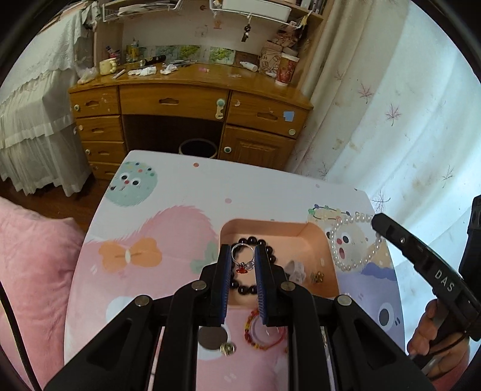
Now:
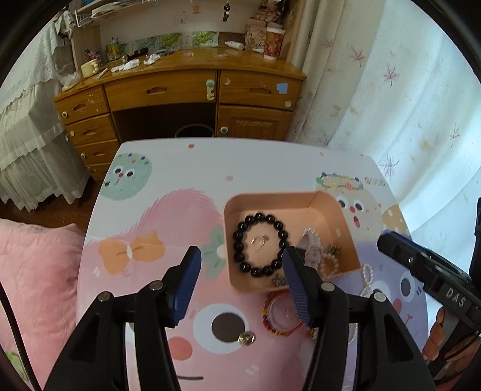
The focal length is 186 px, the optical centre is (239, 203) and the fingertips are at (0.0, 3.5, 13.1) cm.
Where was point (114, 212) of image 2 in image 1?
[116, 216]
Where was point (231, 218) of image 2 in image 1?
[226, 238]
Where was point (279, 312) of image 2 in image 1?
[260, 327]
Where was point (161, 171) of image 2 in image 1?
[166, 185]
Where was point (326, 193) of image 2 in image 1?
[316, 224]
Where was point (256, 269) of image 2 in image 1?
[243, 287]
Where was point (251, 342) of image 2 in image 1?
[232, 352]
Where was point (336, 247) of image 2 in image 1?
[319, 275]
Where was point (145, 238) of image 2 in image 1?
[145, 246]
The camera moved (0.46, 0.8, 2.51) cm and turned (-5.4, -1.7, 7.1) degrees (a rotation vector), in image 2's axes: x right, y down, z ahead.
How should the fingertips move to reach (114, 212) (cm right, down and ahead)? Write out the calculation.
In image 1: (116, 216)
Lens distortion: too large to triangulate
Depth ≈ 25.6 cm
Right of the camera ≈ -20.8 cm
Down from the camera ≈ 1.4 cm
Offset = (right, down, depth) − fingertips = (-20.8, 1.4, 25.6) − (0.0, 3.5, 13.1) = (-20.8, -2.1, 12.5) cm
Between the fingers? no
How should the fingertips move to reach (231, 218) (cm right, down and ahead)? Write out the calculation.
In image 1: (226, 238)
Lens distortion: small
Without the rotation = (226, 238) rotated by (5.4, 1.7, -7.1) degrees = (235, 221)
Shift in x = 235 − 231 = 4 px, too small to triangulate
Depth ≈ 26.2 cm
Right of the camera = (x − centre x) × depth / focal length = (231 − 239) × 26.2 / 186 = -1.1 cm
Down from the camera = (y − centre y) × depth / focal length = (218 − 203) × 26.2 / 186 = 2.1 cm
Offset = (right, down, depth) − fingertips = (-1.1, 2.1, 26.2) − (0.0, 3.5, 13.1) = (-1.1, -1.4, 13.1) cm
Between the fingers? no
